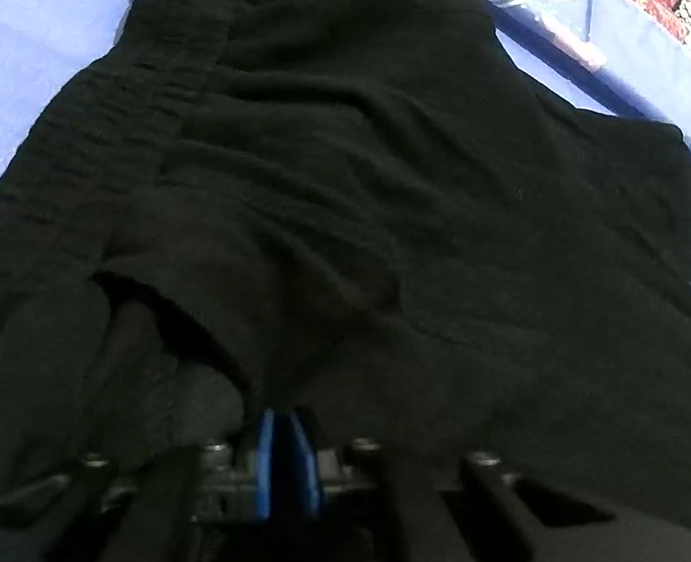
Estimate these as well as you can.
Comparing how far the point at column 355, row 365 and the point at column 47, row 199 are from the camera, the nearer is the point at column 47, row 199.
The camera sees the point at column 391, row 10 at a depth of 10 inches.
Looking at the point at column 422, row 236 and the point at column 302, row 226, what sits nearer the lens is the point at column 302, row 226.
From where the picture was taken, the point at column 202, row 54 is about 8 inches away.
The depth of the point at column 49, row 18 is 8 inches.
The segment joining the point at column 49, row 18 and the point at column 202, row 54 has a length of 3 inches.
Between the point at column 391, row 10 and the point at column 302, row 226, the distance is 6 inches.
